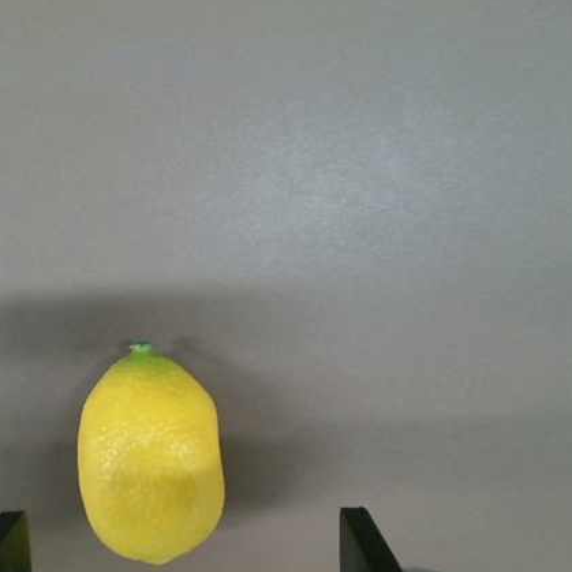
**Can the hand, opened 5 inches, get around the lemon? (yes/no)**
yes

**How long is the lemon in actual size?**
around 3.7 inches

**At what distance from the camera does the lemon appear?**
Its depth is about 8.0 inches.

